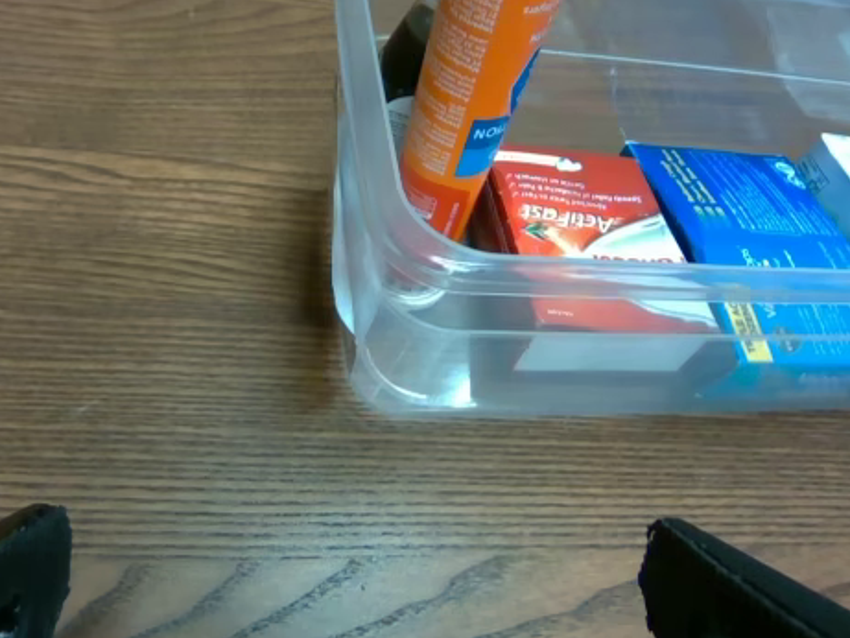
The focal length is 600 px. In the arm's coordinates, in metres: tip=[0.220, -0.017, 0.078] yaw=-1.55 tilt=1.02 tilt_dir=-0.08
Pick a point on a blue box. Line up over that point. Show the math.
Blue box: at (738, 235)
Going straight down, the gripper lands at: (296, 610)
Error right in the picture ≈ 0.159 m
Error up in the picture ≈ 0.131 m
Picture right, in the arm's axes = (cos(yaw), sin(yaw)) = (cos(-1.55), sin(-1.55)) = (0.021, -1.000)
Picture up, in the arm's axes = (-sin(yaw), cos(yaw)) = (1.000, 0.021)
Move = error right * picture right + error up * picture up = 0.159 * (0.021, -1.000) + 0.131 * (1.000, 0.021) = (0.134, -0.156) m
New position = tip + move = (0.220, -0.017) + (0.134, -0.156) = (0.354, -0.173) m
Length of the move = sqrt(0.134^2 + (-0.156)^2) = 0.206 m
Lined up already (within 0.02 m)? 0.206 >= 0.02, so no
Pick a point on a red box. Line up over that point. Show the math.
Red box: at (572, 205)
Going straight down, the gripper lands at: (296, 610)
Error right in the picture ≈ 0.093 m
Error up in the picture ≈ 0.137 m
Picture right, in the arm's axes = (cos(yaw), sin(yaw)) = (cos(-1.55), sin(-1.55)) = (0.021, -1.000)
Picture up, in the arm's axes = (-sin(yaw), cos(yaw)) = (1.000, 0.021)
Move = error right * picture right + error up * picture up = 0.093 * (0.021, -1.000) + 0.137 * (1.000, 0.021) = (0.139, -0.090) m
New position = tip + move = (0.220, -0.017) + (0.139, -0.090) = (0.359, -0.107) m
Length of the move = sqrt(0.139^2 + (-0.090)^2) = 0.166 m
Lined up already (within 0.02 m)? 0.166 >= 0.02, so no
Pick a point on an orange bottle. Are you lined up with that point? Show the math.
Orange bottle: at (472, 87)
Going straight down, the gripper lands at: (296, 610)
Error right in the picture ≈ 0.031 m
Error up in the picture ≈ 0.116 m
Picture right, in the arm's axes = (cos(yaw), sin(yaw)) = (cos(-1.55), sin(-1.55)) = (0.021, -1.000)
Picture up, in the arm's axes = (-sin(yaw), cos(yaw)) = (1.000, 0.021)
Move = error right * picture right + error up * picture up = 0.031 * (0.021, -1.000) + 0.116 * (1.000, 0.021) = (0.117, -0.029) m
New position = tip + move = (0.220, -0.017) + (0.117, -0.029) = (0.337, -0.046) m
Length of the move = sqrt(0.117^2 + (-0.029)^2) = 0.121 m
Lined up (within 0.02 m)? 0.121 >= 0.02, so no
